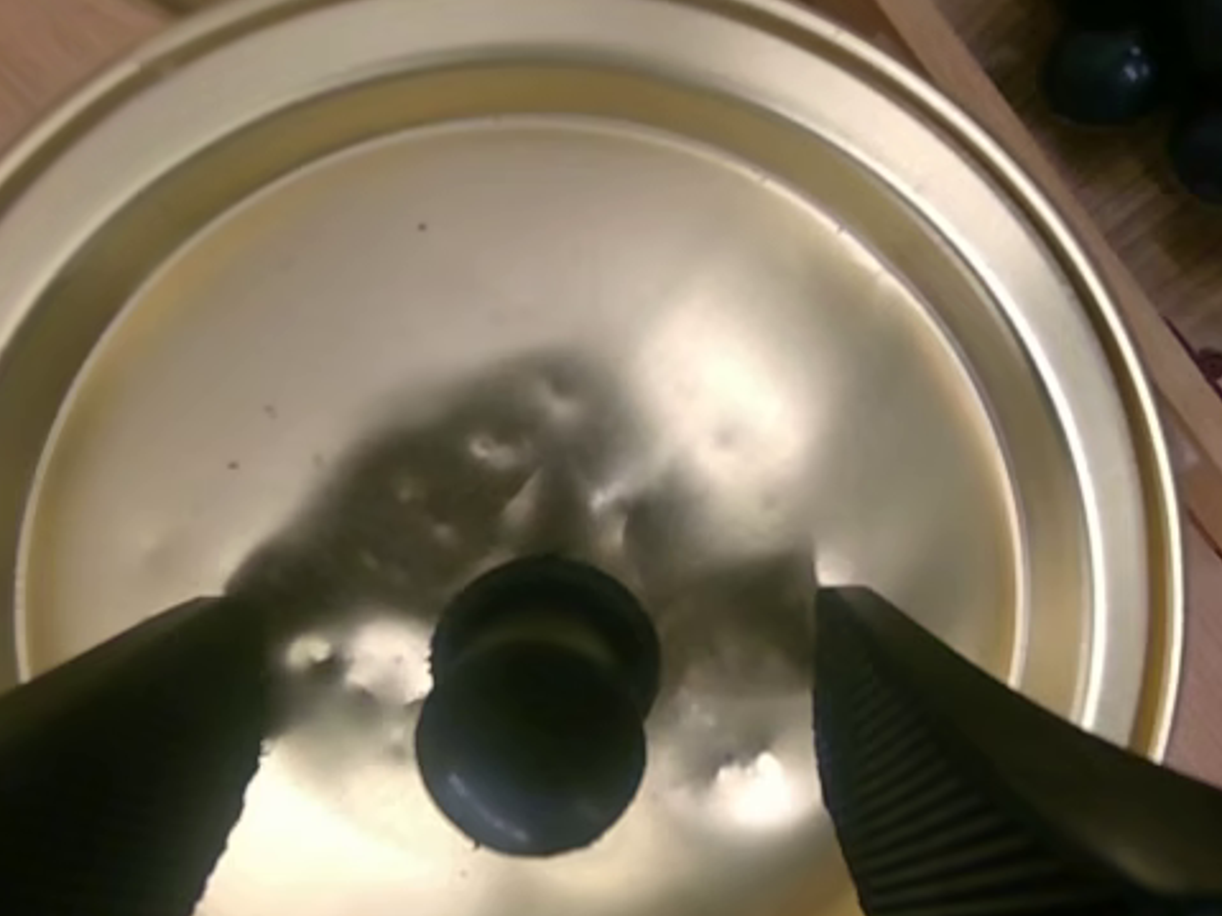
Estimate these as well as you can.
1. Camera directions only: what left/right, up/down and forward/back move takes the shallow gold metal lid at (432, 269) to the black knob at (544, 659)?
Right: 1.6 centimetres, down: 4.2 centimetres, back: 2.2 centimetres
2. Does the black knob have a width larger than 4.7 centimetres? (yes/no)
No
